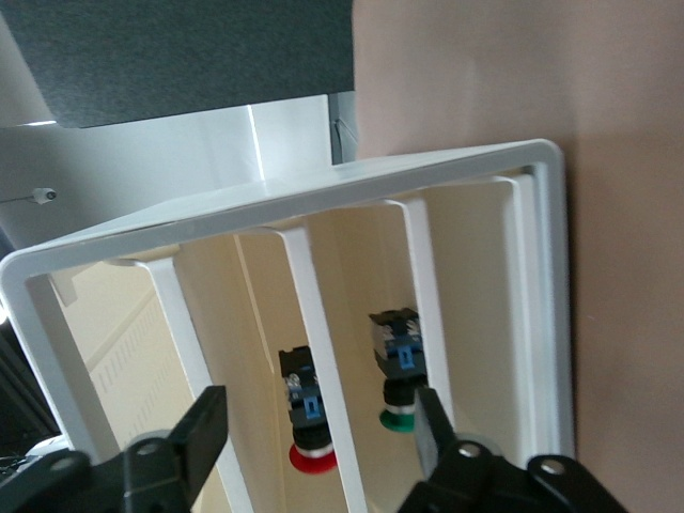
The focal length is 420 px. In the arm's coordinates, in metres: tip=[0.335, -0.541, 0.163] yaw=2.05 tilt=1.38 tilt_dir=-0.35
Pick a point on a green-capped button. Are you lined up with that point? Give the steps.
Green-capped button: pixel (398, 374)
Where the gripper would land if lowered vertically: (671, 320)
Gap right in the image ≈ -0.052 m
Gap up in the image ≈ -0.089 m
Image right, in the arm's axes = (cos(yaw), sin(yaw)) = (cos(2.05), sin(2.05)) = (-0.461, 0.887)
Image up, in the arm's axes = (-sin(yaw), cos(yaw)) = (-0.887, -0.461)
Move = gap right × image right + gap up × image up = -0.052 × (-0.461, 0.887) + (-0.089) × (-0.887, -0.461) = (0.103, -0.005) m
Target = tip + move = (0.335, -0.541) + (0.103, -0.005) = (0.438, -0.546) m
Distance to move = √(0.103² + (-0.005)²) = 0.103 m
Lined up (within 0.02 m)? 0.103 ≥ 0.02, so no
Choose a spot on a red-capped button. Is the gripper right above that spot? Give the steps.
Red-capped button: pixel (311, 412)
Where the gripper would land if lowered vertically: (671, 320)
Gap right in the image ≈ -0.049 m
Gap up in the image ≈ -0.103 m
Image right, in the arm's axes = (cos(yaw), sin(yaw)) = (cos(2.05), sin(2.05)) = (-0.461, 0.887)
Image up, in the arm's axes = (-sin(yaw), cos(yaw)) = (-0.887, -0.461)
Move = gap right × image right + gap up × image up = -0.049 × (-0.461, 0.887) + (-0.103) × (-0.887, -0.461) = (0.114, 0.004) m
Target = tip + move = (0.335, -0.541) + (0.114, 0.004) = (0.449, -0.537) m
Distance to move = √(0.114² + 0.004²) = 0.114 m
Lined up (within 0.02 m)? 0.114 ≥ 0.02, so no
